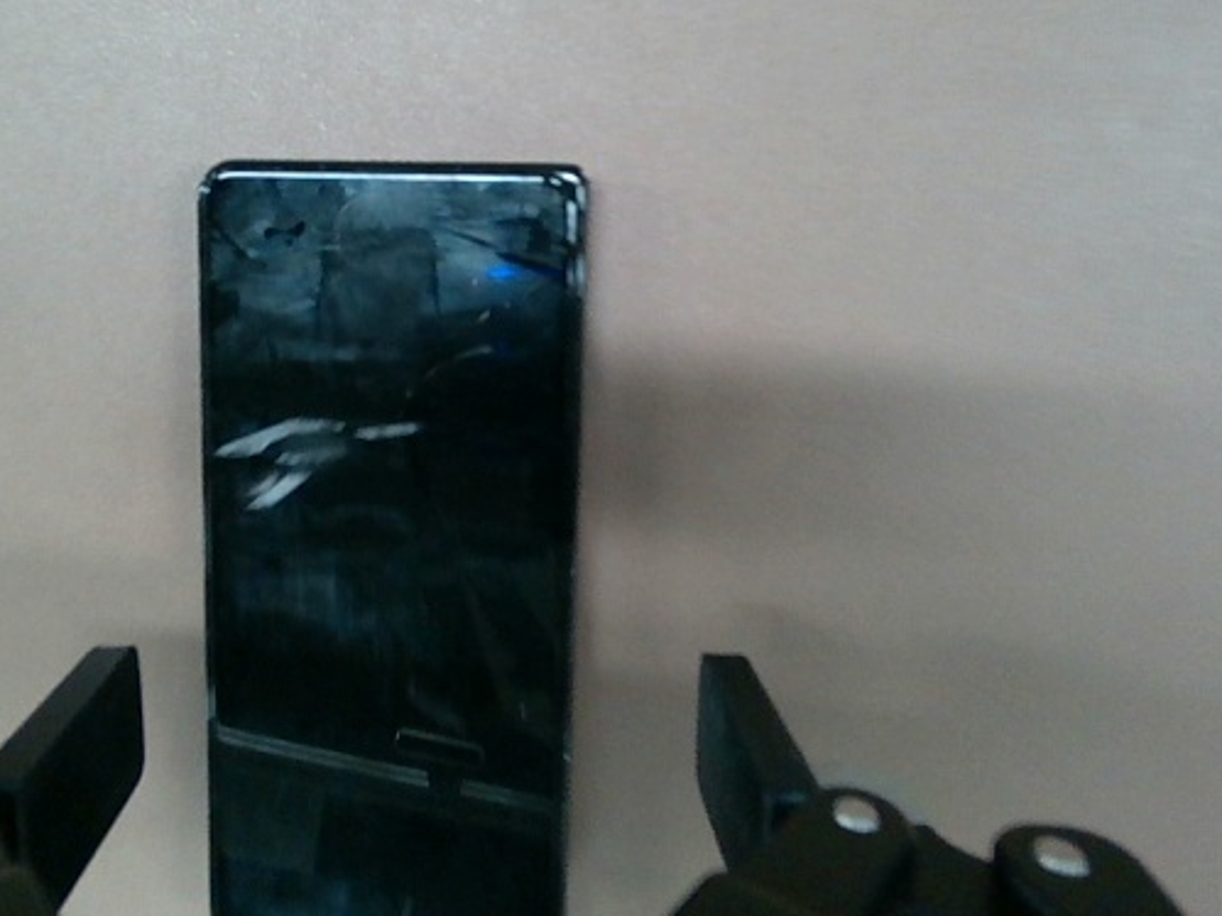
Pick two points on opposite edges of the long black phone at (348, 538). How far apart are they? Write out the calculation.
Actual size ≈ 7.3 cm
Opposite edges: (204, 538), (576, 538)
Size in the image = 576 - 204 = 372 px
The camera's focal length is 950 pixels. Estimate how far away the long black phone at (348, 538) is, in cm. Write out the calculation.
Depth = focal length × actual size / size in the image = 950 × 7.3 / 372 = 18.6 cm
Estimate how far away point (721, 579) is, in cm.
19.0
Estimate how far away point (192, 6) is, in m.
0.18
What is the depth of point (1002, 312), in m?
0.18
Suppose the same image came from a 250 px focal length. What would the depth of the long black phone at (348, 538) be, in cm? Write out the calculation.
Depth = focal length × actual size / size in the image = 250 × 7.3 / 372 = 4.9 cm
